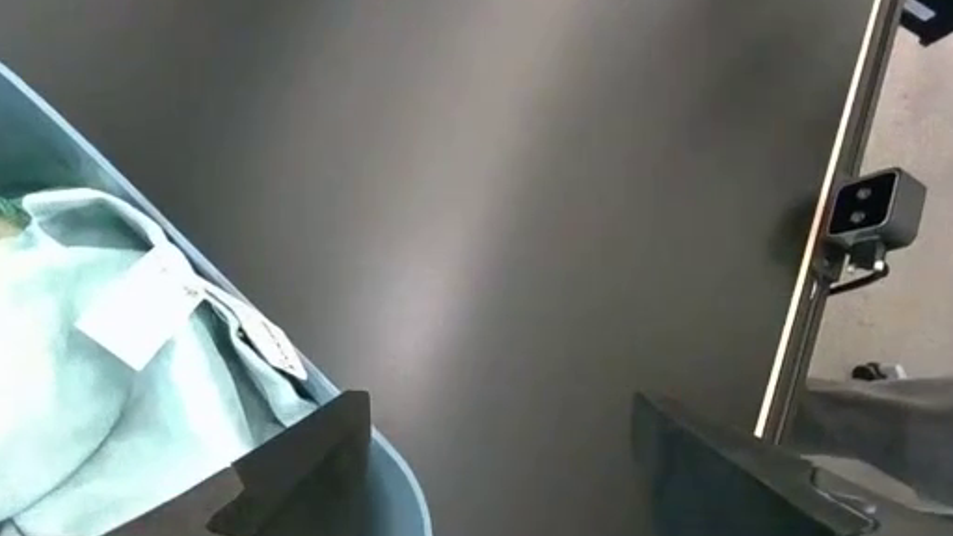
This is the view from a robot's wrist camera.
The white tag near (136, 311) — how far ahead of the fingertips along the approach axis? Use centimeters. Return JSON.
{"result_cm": 9.7}
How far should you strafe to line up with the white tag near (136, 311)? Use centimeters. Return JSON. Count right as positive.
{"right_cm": -11.8}
